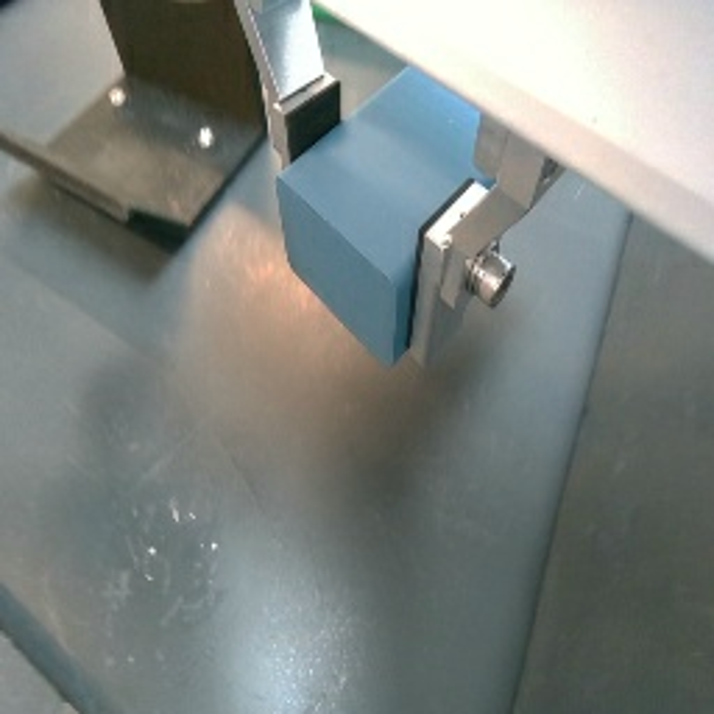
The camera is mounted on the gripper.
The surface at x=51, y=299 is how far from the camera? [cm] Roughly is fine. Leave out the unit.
22
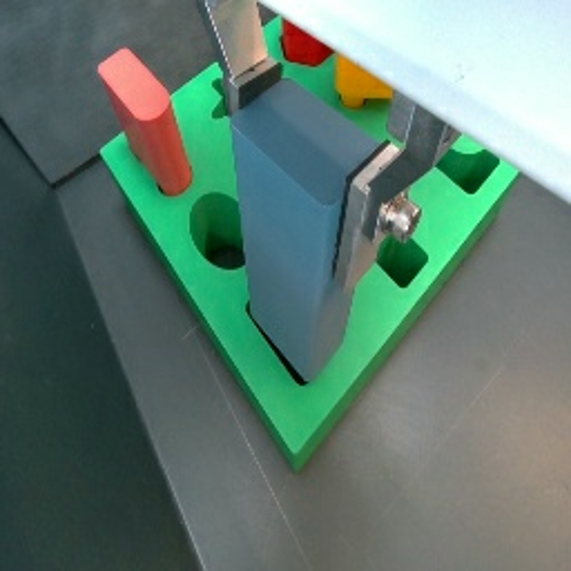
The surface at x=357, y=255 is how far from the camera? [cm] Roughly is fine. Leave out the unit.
13
